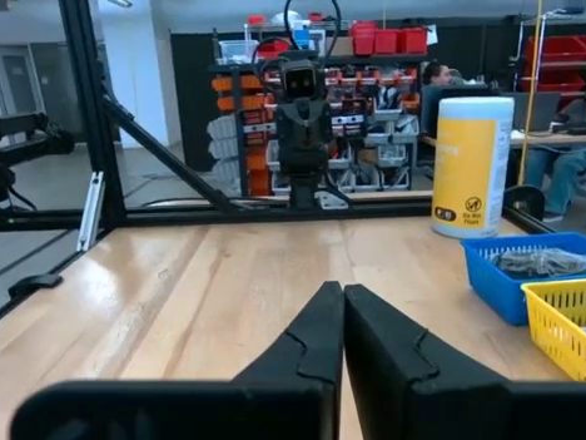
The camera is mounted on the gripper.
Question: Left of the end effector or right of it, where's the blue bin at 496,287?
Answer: right

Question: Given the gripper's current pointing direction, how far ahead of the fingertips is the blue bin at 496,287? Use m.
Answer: 0.285

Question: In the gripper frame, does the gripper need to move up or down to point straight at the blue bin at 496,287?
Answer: down

